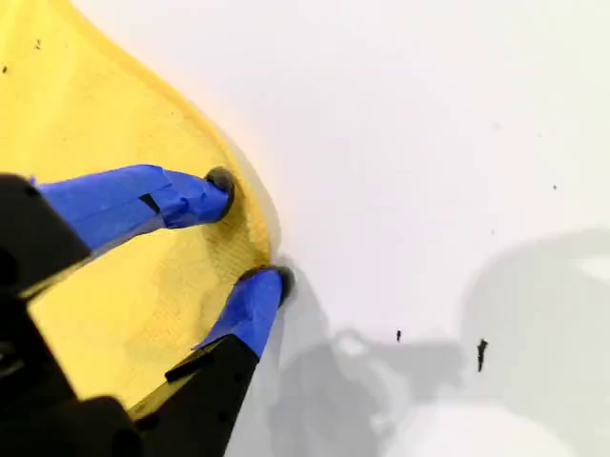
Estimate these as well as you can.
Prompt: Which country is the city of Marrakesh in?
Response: Morocco

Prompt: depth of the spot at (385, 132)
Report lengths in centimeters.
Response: 15.5 centimetres.

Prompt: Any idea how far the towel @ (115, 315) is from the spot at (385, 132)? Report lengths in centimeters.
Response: 13.1 centimetres.

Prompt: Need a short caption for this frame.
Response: Gripper pinching a cloth's edge

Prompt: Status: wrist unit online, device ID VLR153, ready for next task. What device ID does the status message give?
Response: The device ID is VLR153.

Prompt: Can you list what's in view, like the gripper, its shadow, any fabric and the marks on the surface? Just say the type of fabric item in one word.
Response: Cloth

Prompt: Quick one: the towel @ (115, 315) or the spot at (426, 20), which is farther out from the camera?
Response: The towel @ (115, 315).

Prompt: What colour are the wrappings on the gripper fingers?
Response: The finger wrappings are blue.

